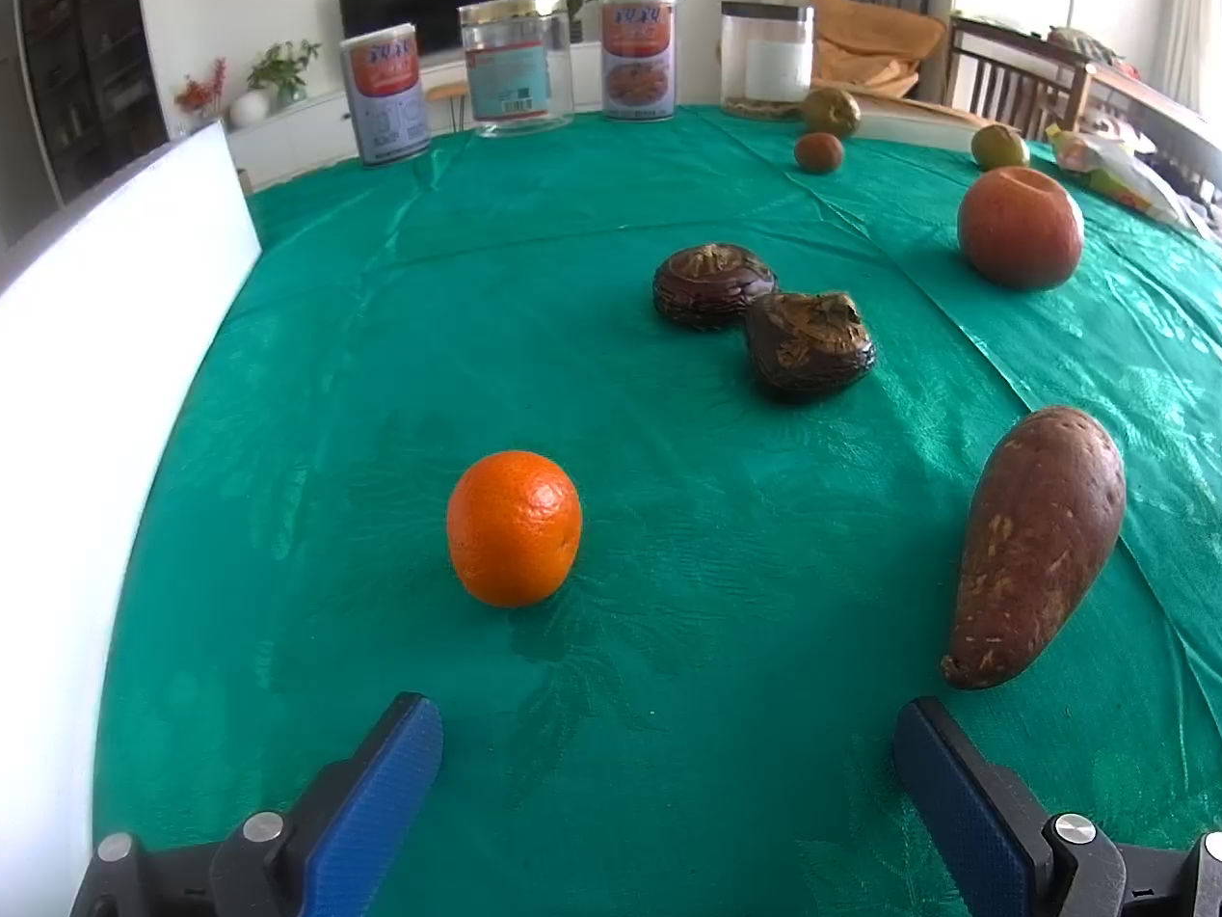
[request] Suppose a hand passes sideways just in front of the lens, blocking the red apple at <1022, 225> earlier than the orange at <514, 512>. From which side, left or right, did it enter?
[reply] right
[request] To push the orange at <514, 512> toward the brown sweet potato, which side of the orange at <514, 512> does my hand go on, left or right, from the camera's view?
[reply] left
